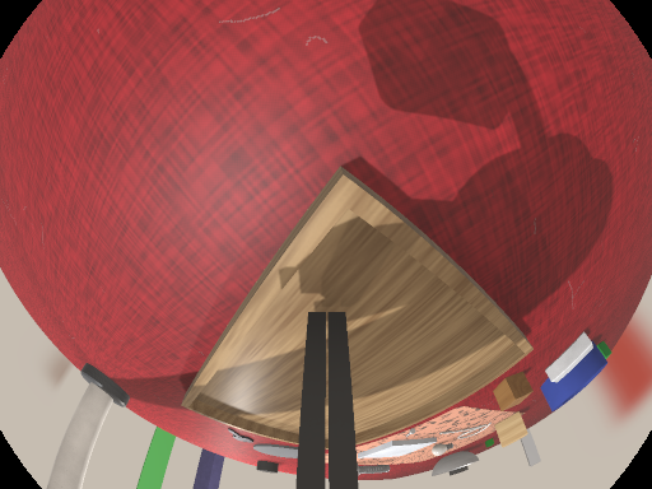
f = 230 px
<question>The cube at (512, 391) — depth? Use a full sentence.</question>
<answer>From where the picture was taken, the cube at (512, 391) is about 0.136 m away.</answer>
<question>Can you measure the bulb at (441, 448) to the block at (560, 359)? Reply in plain English.</question>
<answer>Straight-line distance, the bulb at (441, 448) to the block at (560, 359): 0.252 m.</answer>
<question>Roughly how much farther back than the bulb at (441, 448) is the bolt at (373, 469)? Use a full sentence.</question>
<answer>From the camera, the bolt at (373, 469) is more distant than the bulb at (441, 448) by 0.053 m.</answer>
<question>For this image, is the tray at (387, 324) less than 0.06 m away from the camera?</question>
<answer>no</answer>
<question>Is the spot at pixel (218, 121) in front of the coaster at (278, 446), as seen from the camera?</question>
<answer>yes</answer>
<question>What's the range from the camera to the block at (560, 359)? Use a full sentence.</question>
<answer>From the lens, the block at (560, 359) is about 0.148 m away.</answer>
<question>How far is the tile at (394, 445) away from the tray at (387, 324)? Use a full sentence.</question>
<answer>The distance separating the tile at (394, 445) and the tray at (387, 324) is roughly 0.258 m.</answer>
